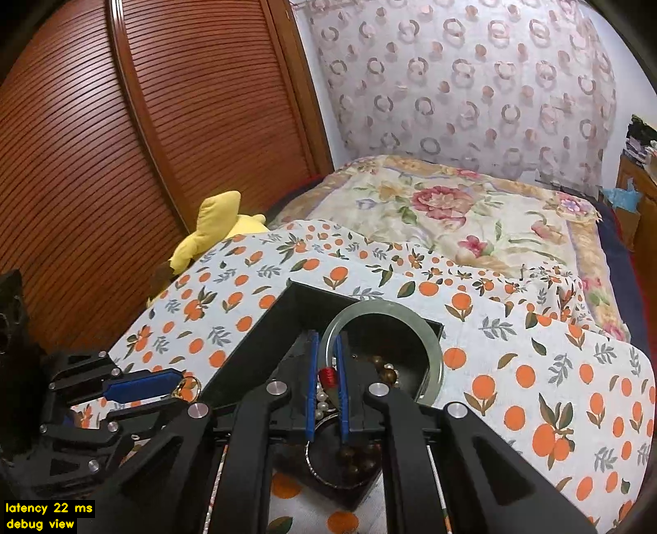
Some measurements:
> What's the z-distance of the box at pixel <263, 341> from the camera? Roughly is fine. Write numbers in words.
twenty centimetres
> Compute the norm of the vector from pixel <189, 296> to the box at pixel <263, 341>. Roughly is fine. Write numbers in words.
twenty centimetres
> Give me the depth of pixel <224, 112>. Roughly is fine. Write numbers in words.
seventy-four centimetres
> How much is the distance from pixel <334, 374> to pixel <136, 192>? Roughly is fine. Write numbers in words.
eighty-four centimetres
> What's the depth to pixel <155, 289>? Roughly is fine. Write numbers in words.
forty-nine centimetres
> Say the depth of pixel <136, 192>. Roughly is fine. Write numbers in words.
sixty centimetres
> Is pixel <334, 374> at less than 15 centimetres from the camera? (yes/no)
yes
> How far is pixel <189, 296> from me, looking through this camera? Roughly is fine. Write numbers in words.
thirty-three centimetres
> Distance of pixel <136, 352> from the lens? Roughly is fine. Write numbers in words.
twenty-seven centimetres
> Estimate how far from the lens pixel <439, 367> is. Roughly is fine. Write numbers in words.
twelve centimetres
